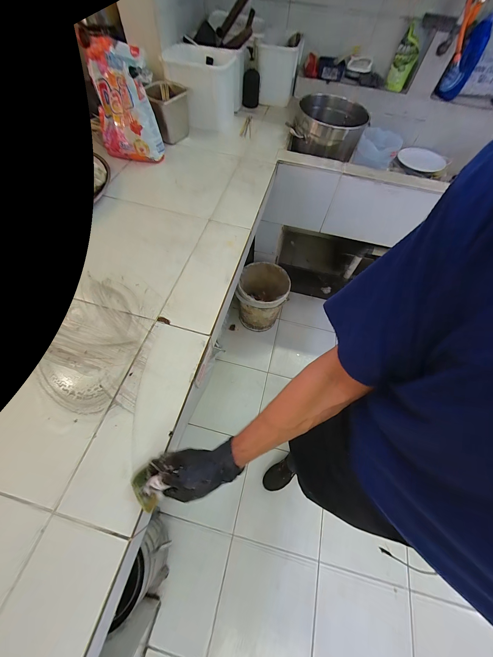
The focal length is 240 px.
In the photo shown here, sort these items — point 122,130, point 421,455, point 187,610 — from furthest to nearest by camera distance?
1. point 187,610
2. point 122,130
3. point 421,455

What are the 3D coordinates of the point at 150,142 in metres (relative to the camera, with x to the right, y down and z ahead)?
(-0.359, -0.697, 0.888)

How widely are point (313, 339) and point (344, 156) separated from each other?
108.6 centimetres

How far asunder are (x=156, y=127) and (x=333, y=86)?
932mm

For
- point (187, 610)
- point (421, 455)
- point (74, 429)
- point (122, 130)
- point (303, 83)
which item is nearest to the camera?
point (421, 455)

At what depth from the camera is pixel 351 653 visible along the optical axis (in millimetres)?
1045

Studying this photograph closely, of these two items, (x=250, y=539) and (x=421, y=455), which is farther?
(x=250, y=539)

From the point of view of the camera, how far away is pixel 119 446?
46.6 cm

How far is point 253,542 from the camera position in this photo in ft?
3.825

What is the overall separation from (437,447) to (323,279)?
2.012 metres

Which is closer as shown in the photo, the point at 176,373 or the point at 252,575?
the point at 176,373

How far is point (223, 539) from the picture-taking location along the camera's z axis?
1.156 meters

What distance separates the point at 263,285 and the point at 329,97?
0.990 metres

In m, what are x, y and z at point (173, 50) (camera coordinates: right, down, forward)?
(-0.317, -1.202, 1.023)

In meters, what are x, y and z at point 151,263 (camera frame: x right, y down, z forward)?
(-0.272, -0.186, 0.679)

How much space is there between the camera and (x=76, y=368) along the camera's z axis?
531mm

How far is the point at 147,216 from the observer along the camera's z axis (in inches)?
29.21

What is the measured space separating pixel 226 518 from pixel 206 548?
14.6 centimetres

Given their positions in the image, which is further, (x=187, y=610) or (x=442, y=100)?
(x=442, y=100)

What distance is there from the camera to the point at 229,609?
106.1cm

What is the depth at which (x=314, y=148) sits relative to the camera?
112.9 cm

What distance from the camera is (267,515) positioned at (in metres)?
1.272

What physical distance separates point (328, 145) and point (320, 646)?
7.384ft
